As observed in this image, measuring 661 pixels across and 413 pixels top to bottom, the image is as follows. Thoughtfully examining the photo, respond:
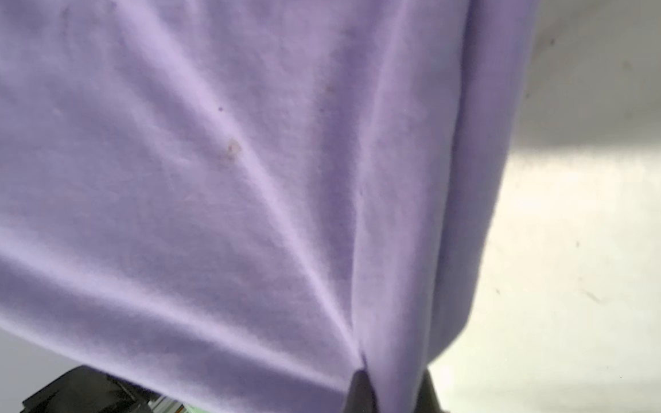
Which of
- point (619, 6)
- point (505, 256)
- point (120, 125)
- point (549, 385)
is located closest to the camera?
point (619, 6)

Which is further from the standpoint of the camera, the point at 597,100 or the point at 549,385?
the point at 549,385

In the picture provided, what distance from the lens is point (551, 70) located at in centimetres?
9.4

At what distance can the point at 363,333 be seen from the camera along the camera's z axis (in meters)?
0.09

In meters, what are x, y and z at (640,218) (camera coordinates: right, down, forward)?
(0.089, 0.004, 0.099)

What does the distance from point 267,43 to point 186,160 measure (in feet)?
0.12

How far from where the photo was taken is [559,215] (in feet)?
0.38

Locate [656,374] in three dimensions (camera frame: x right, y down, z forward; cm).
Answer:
(11.3, 5.5, 12.3)

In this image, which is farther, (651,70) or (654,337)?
(654,337)

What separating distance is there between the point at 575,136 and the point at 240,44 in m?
0.09

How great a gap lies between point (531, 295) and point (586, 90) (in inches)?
3.06

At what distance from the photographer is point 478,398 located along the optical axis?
0.654 ft

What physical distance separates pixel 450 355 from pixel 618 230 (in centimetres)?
11.4

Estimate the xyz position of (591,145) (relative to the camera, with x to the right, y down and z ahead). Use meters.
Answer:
(0.073, -0.016, 0.098)

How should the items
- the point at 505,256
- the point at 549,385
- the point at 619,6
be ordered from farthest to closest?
the point at 549,385
the point at 505,256
the point at 619,6

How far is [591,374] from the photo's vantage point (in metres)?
0.14

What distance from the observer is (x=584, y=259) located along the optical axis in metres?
0.12

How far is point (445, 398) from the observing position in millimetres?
220

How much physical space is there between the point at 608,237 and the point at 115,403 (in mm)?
526

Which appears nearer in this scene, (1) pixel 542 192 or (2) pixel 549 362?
(1) pixel 542 192

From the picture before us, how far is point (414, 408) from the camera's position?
7.8 centimetres

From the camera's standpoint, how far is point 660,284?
0.10 metres

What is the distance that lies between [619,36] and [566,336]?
105 millimetres
